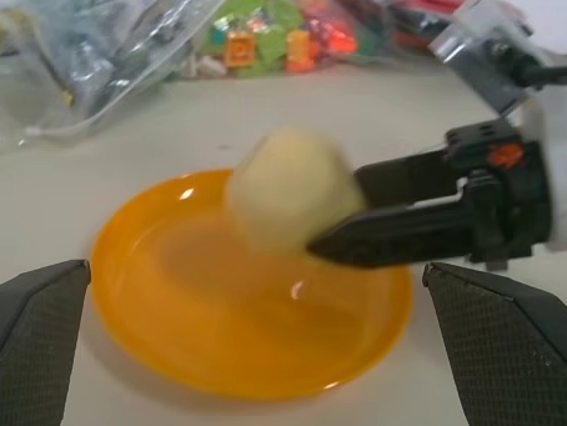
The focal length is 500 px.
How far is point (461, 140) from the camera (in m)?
0.221
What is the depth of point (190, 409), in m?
0.245
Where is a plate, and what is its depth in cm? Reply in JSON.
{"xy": [141, 317], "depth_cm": 28.1}
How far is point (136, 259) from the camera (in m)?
0.321
